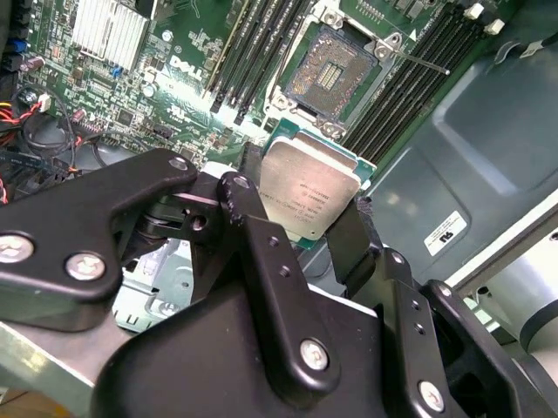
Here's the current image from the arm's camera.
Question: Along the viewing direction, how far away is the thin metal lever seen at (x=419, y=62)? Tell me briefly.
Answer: The thin metal lever seen at (x=419, y=62) appears at a camera distance of 25.8 cm.

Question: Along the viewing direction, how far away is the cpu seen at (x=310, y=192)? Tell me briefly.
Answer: The cpu seen at (x=310, y=192) appears at a camera distance of 14.7 cm.

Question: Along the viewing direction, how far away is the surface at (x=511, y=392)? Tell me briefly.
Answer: The surface at (x=511, y=392) appears at a camera distance of 8.5 cm.

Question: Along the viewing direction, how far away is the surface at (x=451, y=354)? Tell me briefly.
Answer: The surface at (x=451, y=354) appears at a camera distance of 10.3 cm.

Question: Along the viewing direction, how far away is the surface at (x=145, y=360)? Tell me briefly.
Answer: The surface at (x=145, y=360) appears at a camera distance of 5.5 cm.

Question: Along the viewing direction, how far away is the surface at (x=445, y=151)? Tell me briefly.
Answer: The surface at (x=445, y=151) appears at a camera distance of 25.4 cm.

